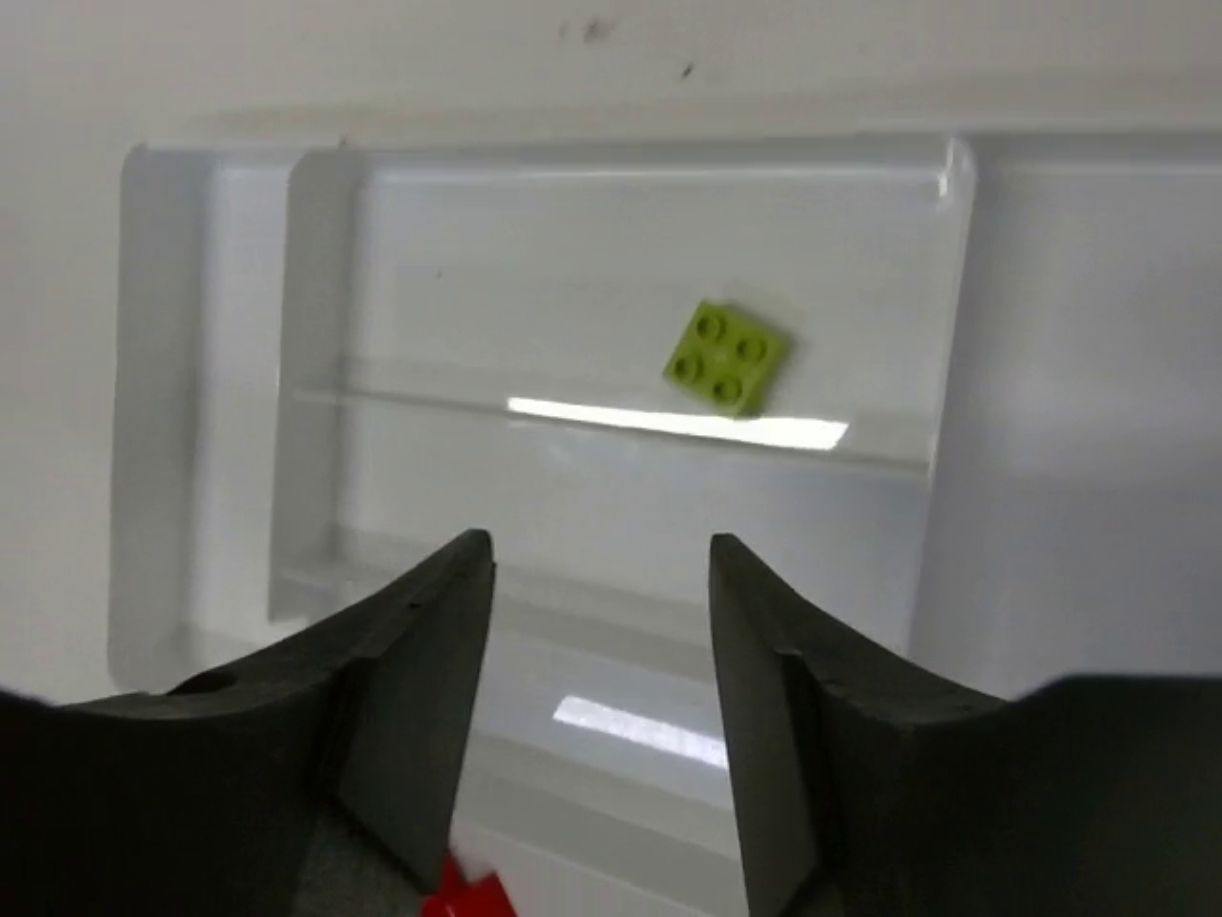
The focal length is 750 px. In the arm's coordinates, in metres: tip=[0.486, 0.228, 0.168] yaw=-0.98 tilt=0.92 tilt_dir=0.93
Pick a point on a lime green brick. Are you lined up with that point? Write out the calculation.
Lime green brick: pixel (728, 358)
Spot straight below the gripper: (764, 497)
Gap right in the image ≈ -0.008 m
Gap up in the image ≈ 0.049 m
Image right, in the arm's axes = (cos(yaw), sin(yaw)) = (cos(-0.98), sin(-0.98)) = (0.557, -0.830)
Image up, in the arm's axes = (-sin(yaw), cos(yaw)) = (0.830, 0.557)
Move = gap right * image right + gap up * image up = -0.008 * (0.557, -0.830) + 0.049 * (0.830, 0.557) = (0.036, 0.034) m
Target = tip + move = (0.486, 0.228) + (0.036, 0.034) = (0.522, 0.262) m
Distance to move = sqrt(0.036^2 + 0.034^2) = 0.050 m
Lined up (within 0.02 m)? 0.050 >= 0.02, so no
